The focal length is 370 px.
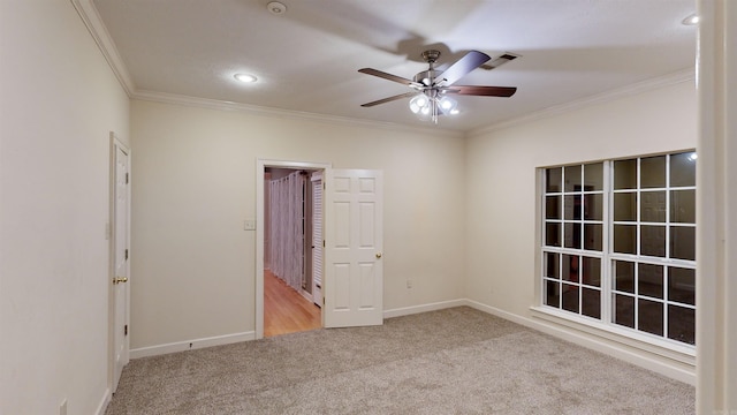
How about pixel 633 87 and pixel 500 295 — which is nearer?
pixel 633 87

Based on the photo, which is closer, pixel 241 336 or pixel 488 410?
pixel 488 410

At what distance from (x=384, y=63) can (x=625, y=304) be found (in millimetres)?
3328

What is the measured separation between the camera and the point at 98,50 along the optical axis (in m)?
2.44

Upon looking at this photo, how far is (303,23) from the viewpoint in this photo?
235 cm

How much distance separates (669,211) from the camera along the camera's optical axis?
10.9 ft

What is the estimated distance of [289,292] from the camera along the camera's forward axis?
641cm

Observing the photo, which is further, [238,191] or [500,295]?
[500,295]

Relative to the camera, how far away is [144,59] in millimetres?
2842

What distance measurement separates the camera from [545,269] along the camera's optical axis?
446 centimetres

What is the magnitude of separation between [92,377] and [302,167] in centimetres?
275

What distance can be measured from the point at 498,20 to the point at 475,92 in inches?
22.9

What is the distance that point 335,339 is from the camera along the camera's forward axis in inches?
160

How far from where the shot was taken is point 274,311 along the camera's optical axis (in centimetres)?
518

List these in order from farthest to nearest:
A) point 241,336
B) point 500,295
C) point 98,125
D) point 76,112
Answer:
point 500,295, point 241,336, point 98,125, point 76,112

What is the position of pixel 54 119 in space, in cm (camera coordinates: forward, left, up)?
(178, 151, 42)

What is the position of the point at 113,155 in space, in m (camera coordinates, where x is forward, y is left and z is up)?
(2.78, 1.92, 0.39)

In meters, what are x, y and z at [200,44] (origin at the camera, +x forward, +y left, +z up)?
(2.62, 1.19, 1.16)

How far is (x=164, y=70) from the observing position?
3074 mm

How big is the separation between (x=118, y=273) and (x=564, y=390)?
371cm

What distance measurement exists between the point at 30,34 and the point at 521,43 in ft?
8.97

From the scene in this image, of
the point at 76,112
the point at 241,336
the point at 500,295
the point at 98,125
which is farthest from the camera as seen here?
the point at 500,295

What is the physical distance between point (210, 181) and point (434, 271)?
316cm
